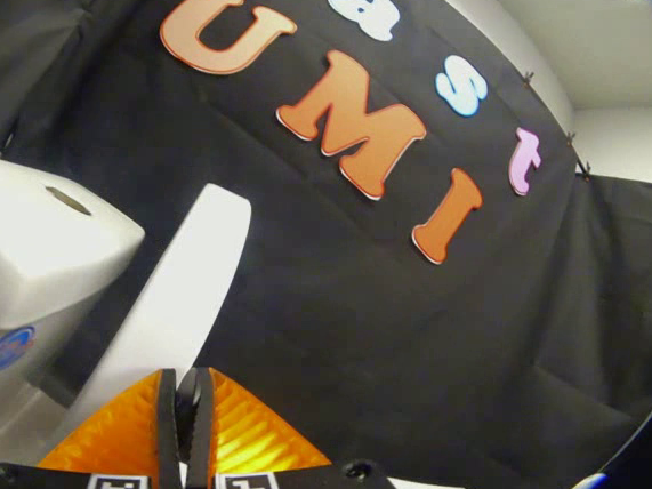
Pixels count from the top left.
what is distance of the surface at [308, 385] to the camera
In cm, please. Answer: Approximately 120.2 cm.
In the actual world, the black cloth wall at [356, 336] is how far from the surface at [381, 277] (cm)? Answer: The distance is about 24.0 cm.
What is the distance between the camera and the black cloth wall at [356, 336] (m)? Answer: 1.229 m from the camera.
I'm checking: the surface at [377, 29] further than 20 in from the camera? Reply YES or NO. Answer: YES
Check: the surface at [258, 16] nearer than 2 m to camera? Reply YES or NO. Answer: YES
